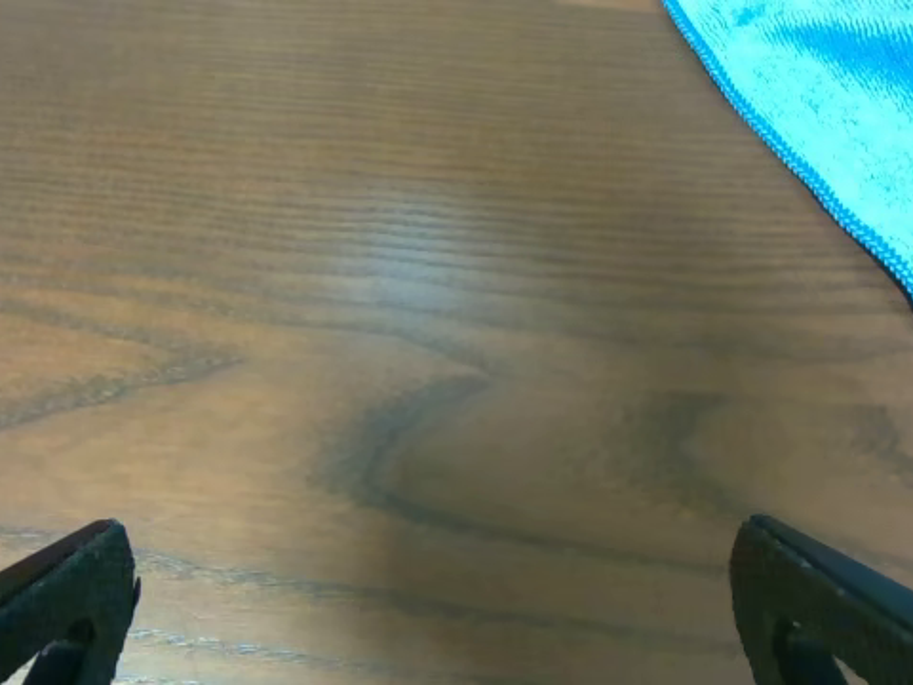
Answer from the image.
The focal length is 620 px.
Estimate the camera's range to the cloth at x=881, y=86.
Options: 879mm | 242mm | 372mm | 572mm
242mm
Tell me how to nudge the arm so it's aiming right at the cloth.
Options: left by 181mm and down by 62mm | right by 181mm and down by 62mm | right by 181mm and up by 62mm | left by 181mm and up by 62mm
right by 181mm and up by 62mm
